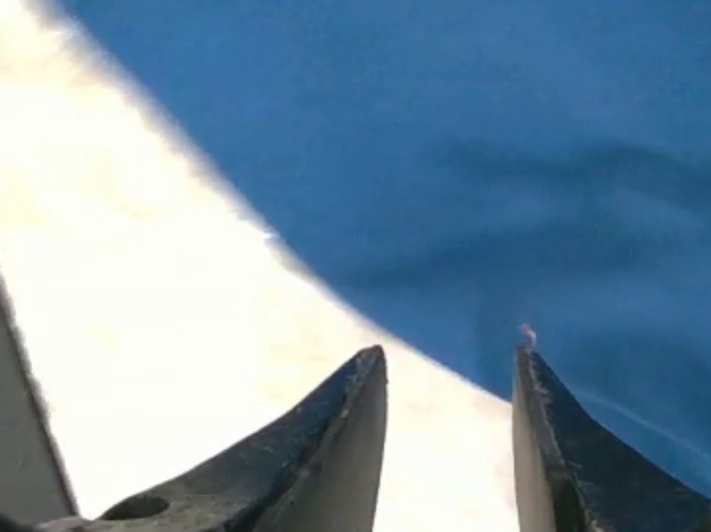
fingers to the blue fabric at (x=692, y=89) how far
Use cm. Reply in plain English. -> The blue fabric at (x=692, y=89) lies roughly 10.7 cm from the fingertips.
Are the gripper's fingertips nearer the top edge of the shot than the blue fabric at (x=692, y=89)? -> No.
